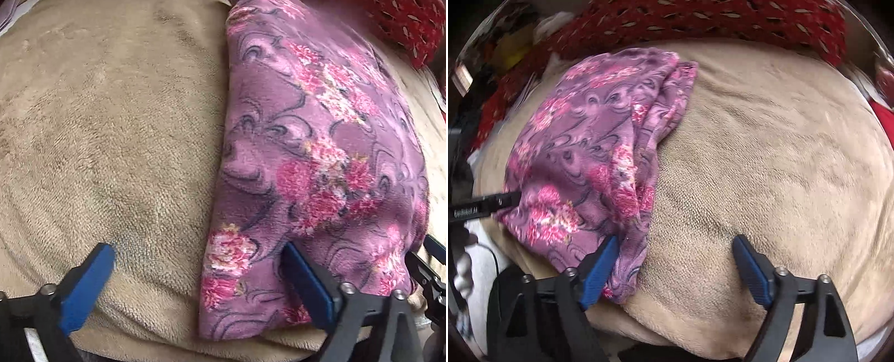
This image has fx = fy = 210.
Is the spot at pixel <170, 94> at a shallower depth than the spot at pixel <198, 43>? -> yes
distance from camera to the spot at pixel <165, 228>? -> 101 millimeters
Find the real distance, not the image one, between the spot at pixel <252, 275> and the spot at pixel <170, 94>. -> 115 millimeters
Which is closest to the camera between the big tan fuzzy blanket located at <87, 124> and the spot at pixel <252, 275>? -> the spot at pixel <252, 275>
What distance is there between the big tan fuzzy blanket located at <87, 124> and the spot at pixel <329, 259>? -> 157 millimeters
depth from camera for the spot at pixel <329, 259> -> 91 millimeters
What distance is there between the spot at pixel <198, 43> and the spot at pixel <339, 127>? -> 126 millimeters
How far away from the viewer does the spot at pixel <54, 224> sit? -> 88 millimeters
